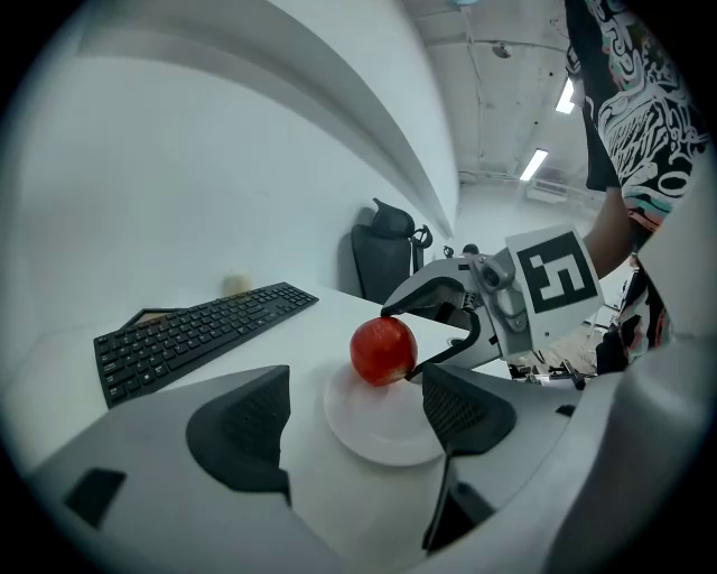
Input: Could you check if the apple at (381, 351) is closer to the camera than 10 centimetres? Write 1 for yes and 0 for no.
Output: 0
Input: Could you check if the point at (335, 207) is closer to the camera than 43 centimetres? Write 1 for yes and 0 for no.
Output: 0
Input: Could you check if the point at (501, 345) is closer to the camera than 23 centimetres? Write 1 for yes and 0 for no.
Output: 1
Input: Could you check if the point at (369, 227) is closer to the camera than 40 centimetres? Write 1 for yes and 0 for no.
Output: 0
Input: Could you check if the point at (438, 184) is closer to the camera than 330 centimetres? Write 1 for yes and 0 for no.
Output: 1
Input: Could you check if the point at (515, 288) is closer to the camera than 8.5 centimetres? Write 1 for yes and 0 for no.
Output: 0
